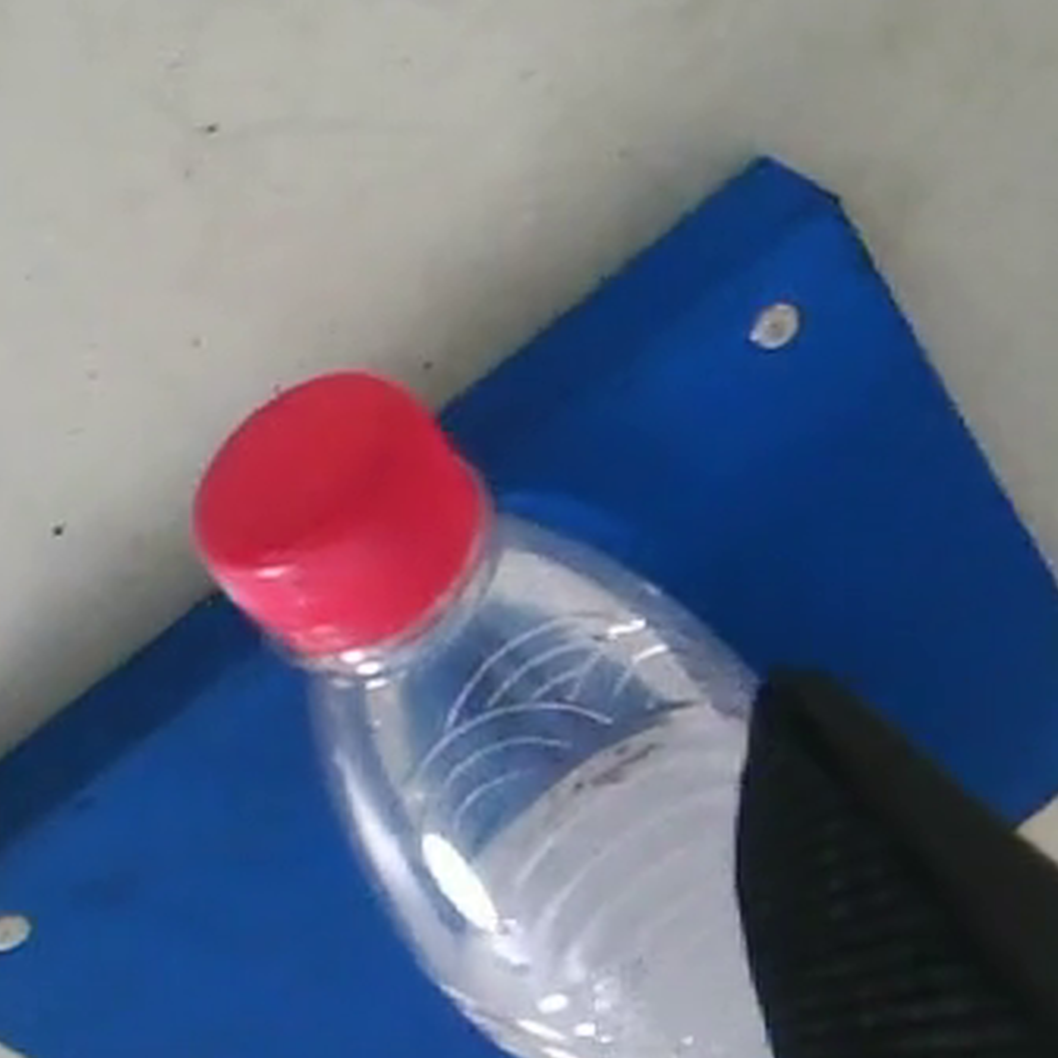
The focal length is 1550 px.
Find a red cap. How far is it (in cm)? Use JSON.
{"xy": [335, 502], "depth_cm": 17.7}
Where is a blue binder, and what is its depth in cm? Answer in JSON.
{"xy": [801, 530], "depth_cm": 25.8}
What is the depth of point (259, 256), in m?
0.24
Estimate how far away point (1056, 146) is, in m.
0.27
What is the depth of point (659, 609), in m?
0.23
